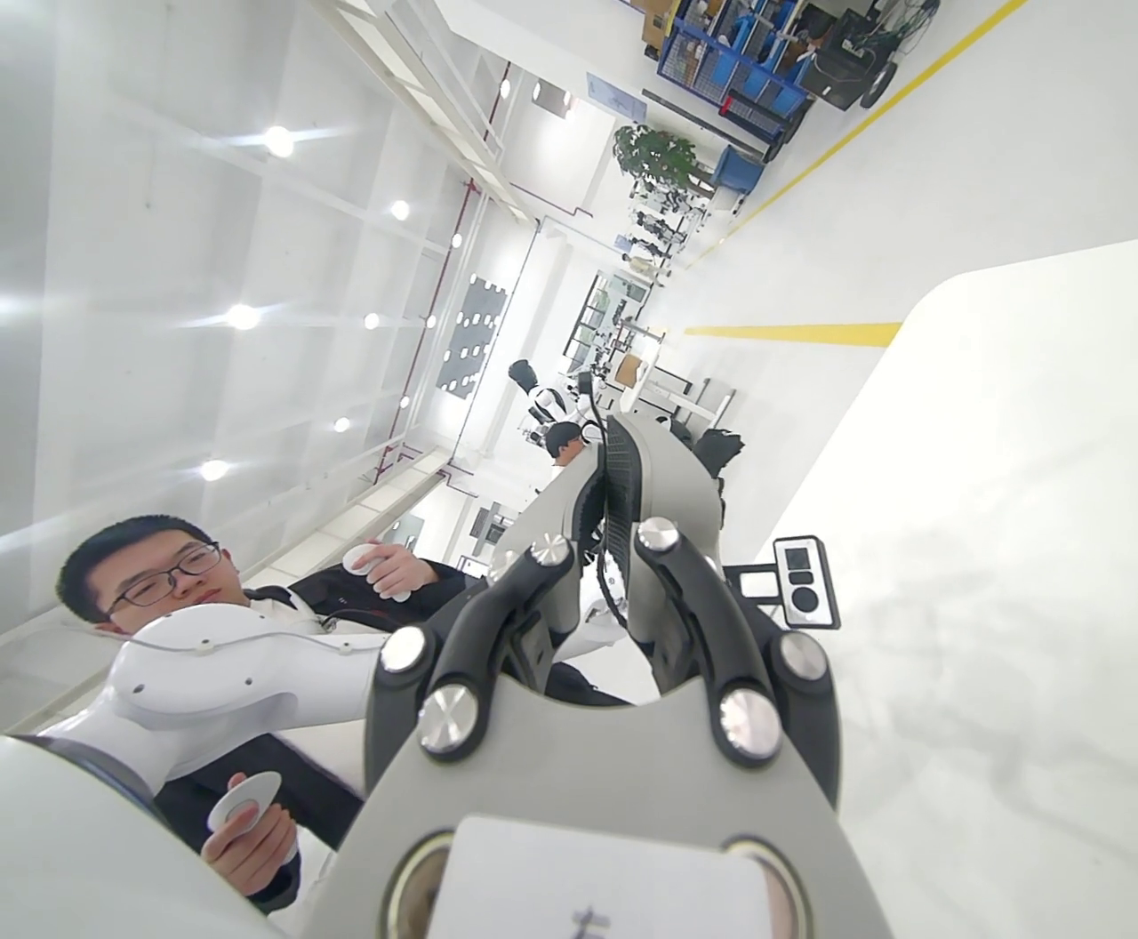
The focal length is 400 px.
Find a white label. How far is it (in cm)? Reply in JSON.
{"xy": [516, 878], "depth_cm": 4.4}
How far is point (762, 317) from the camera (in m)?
2.852
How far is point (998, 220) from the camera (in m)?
1.304
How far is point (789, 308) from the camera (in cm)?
247.6
